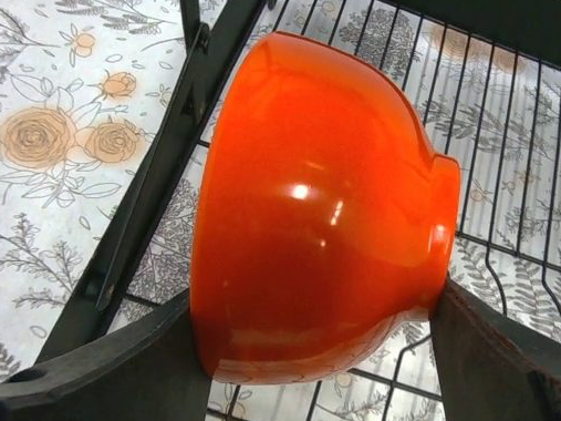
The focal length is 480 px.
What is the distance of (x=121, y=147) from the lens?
0.286 m

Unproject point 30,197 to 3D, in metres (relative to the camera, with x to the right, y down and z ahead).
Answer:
(-0.133, -0.006, 0.270)

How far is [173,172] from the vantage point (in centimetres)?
25.2

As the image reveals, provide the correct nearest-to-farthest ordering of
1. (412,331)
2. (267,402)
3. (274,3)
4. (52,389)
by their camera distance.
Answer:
1. (52,389)
2. (267,402)
3. (412,331)
4. (274,3)

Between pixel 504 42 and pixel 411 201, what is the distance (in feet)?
0.898

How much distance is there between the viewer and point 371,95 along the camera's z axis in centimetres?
12.2

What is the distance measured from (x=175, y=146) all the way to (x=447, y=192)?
0.143 m

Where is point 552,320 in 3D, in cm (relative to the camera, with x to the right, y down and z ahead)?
(16.5, 6.7, 27.2)

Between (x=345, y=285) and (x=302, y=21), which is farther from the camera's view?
(x=302, y=21)

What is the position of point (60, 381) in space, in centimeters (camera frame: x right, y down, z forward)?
(-3.3, 2.6, 7.4)

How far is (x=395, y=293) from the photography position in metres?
0.117

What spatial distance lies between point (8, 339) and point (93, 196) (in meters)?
0.082

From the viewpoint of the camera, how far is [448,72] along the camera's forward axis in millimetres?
335

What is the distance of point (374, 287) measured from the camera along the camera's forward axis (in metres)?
0.113

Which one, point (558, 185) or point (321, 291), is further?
point (558, 185)

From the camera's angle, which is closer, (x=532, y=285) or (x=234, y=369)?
(x=234, y=369)

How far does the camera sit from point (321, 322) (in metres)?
0.111

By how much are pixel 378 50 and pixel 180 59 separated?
5.31 inches

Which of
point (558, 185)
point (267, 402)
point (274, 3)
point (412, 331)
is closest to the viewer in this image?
point (267, 402)

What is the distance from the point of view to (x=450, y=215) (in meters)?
0.123

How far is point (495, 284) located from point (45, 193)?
0.262 m

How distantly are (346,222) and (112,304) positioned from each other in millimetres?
149

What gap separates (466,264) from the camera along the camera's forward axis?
0.920 ft
